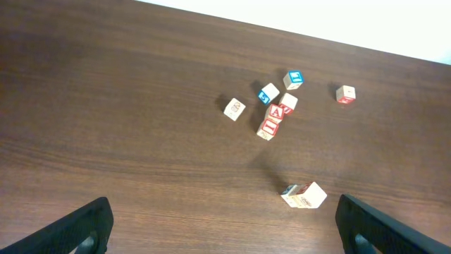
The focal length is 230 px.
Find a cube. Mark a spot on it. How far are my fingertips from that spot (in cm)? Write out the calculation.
Where the fingertips would meet: at (223, 208), depth ≈ 9.5 cm
Cube: at (293, 80), depth ≈ 52.4 cm
Ahead = object depth - fingertip depth = 52.4 - 9.5 = 42.9 cm
Right of the fingertips ≈ 15.5 cm
Down from the fingertips ≈ -14.2 cm
Distance = sqrt(ahead^2 + right^2 + down^2) = sqrt(42.9^2 + 15.5^2 + (-14.2)^2) = 47.8 cm
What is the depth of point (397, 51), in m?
0.67
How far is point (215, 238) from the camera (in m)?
0.40
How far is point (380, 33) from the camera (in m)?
0.61
